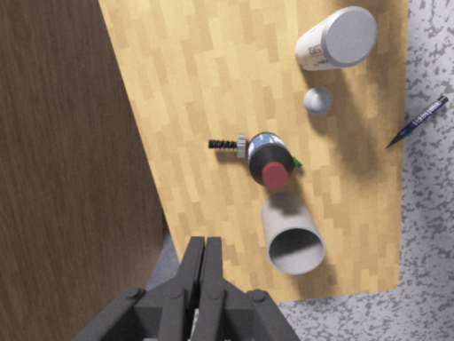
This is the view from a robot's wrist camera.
gripper centering move for the ball located at 317,100 (millimeters; count right and up as positive)	128, 41
the bolt located at 236,145 offset left or right of the fingertips (millimeters; use signs: + is right)	16
wrist-cam vertical offset from the gripper's centerline to the can located at 338,41 (millimeters; positive means up)	106
the mug located at 293,242 L-R distance from jaws (millimeters; positive means right)	114
